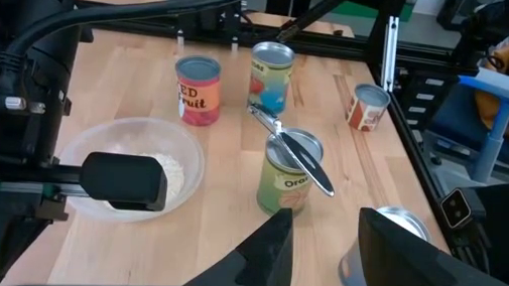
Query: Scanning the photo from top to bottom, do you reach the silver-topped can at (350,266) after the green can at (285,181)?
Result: yes
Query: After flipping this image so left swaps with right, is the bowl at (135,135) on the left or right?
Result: right
